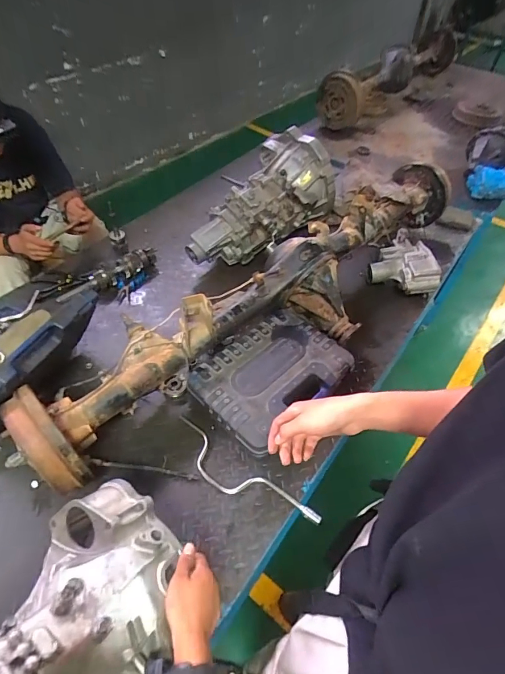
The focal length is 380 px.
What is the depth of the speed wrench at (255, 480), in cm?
85.9
